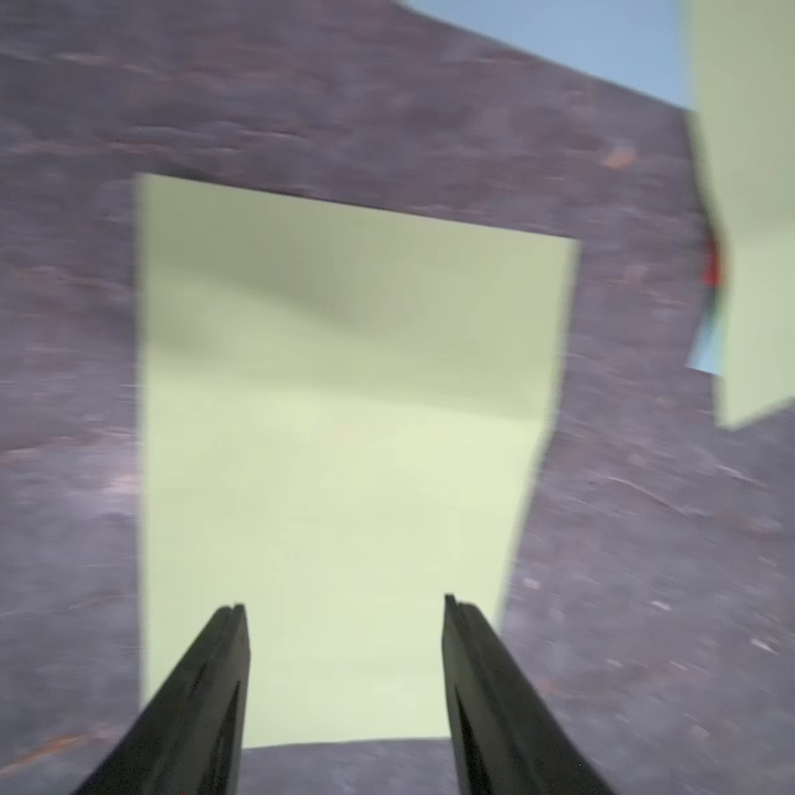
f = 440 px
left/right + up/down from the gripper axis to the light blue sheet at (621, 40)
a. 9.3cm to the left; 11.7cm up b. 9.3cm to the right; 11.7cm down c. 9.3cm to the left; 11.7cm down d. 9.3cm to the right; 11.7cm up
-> d
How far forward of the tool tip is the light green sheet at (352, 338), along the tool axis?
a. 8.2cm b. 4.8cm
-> a
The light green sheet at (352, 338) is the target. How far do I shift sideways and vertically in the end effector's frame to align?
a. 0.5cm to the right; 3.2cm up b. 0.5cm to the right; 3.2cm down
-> a
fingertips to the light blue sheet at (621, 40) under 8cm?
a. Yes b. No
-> b
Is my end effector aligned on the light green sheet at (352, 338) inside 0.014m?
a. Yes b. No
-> b
